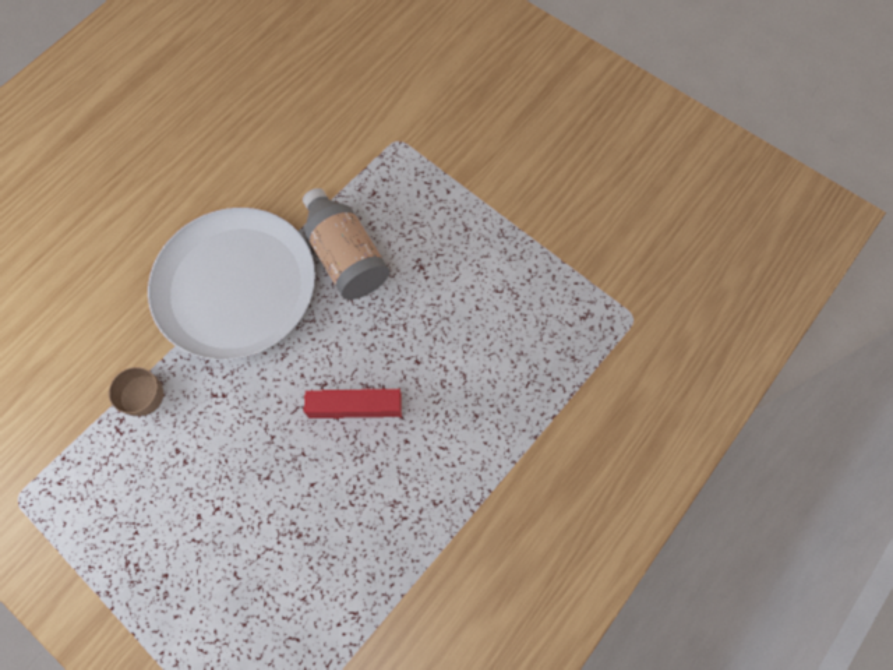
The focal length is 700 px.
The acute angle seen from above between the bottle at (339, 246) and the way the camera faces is 28°.
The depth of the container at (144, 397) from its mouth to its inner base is 2.6 centimetres.
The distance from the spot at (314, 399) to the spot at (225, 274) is 21.6 centimetres.
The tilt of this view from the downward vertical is 20°.
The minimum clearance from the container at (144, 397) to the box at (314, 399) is 17.3 centimetres.
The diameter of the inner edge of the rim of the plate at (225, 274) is 20.2 centimetres.
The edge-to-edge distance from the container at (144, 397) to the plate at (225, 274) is 4.1 centimetres.
